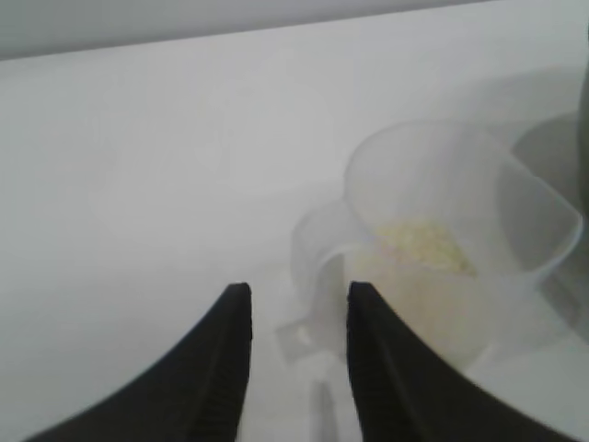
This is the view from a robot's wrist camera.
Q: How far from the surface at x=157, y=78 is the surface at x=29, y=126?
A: About 0.088 metres
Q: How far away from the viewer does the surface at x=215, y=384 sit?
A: About 0.077 metres
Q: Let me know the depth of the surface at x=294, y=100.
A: About 0.318 metres
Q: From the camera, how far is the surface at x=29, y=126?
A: About 0.297 metres
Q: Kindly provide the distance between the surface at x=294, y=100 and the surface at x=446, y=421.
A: About 0.273 metres
